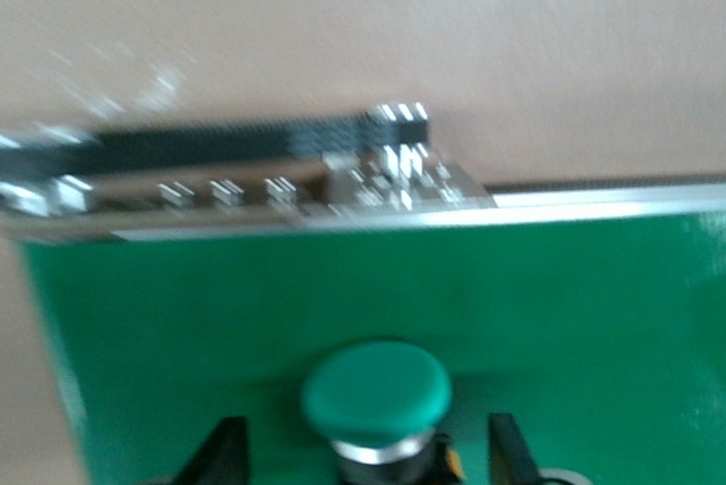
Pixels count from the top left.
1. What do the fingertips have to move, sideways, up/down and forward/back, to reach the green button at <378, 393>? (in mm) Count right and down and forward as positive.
[+3, -18, -11]
